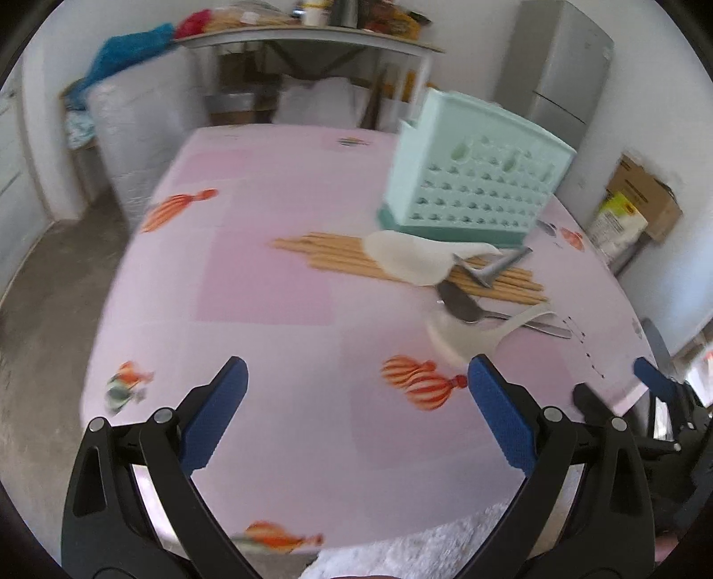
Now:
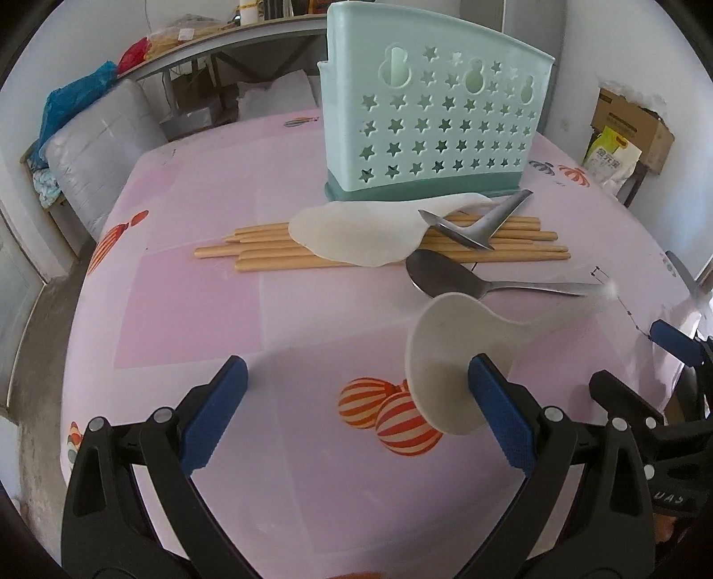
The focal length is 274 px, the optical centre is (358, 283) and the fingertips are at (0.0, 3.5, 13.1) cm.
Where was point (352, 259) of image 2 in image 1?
[405, 278]
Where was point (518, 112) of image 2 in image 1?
[535, 188]
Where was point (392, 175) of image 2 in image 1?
[433, 220]
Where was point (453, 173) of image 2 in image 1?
[475, 226]
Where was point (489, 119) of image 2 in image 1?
[512, 191]
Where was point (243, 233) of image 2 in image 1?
[317, 236]
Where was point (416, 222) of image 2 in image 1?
[447, 260]
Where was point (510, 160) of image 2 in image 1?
[520, 223]
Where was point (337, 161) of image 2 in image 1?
[397, 200]
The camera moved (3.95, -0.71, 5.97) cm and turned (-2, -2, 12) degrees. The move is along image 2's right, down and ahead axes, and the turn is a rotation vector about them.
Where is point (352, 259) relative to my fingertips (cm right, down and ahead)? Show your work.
In image 1: (405, 278)
Lens distortion: small
Without the rotation = (405, 278) rotated by (2, 2, -12) degrees = (412, 258)
Parallax in x = 412 - 352 = 60 px
Pixels from centre = 412 - 358 = 54 px
Depth = (focal length · move right - pixels from centre · move ahead) / parallax = (274 · 3.95 - 54 · 5.97) / 60 = (1082.3 - 322.38) / 60 = 759.92 / 60 = 12.7 cm
Right of the camera = (x - centre x) · depth / focal length = (352 - 358) · 12.7 / 274 = -0.3 cm
Down from the camera = (y - centre y) · depth / focal length = (259 - 283) · 12.7 / 274 = -1.1 cm
Offset = (right, down, depth) - fingertips = (-0.3, -1.1, 12.7) - (0.0, 3.5, 13.1) = (-0.3, -4.6, -0.4) cm
If I closed now, would that point be between the fingertips? no
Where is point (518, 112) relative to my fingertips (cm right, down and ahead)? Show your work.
In image 1: (535, 188)
Lens distortion: too large to triangulate
Depth ≈ 15.5 cm
Right of the camera ≈ 12.5 cm
Down from the camera ≈ -13.4 cm
Offset = (right, down, depth) - fingertips = (12.5, -13.4, 15.5) - (0.0, 3.5, 13.1) = (12.5, -16.9, 2.4) cm
If I closed now, would that point be between the fingertips? no
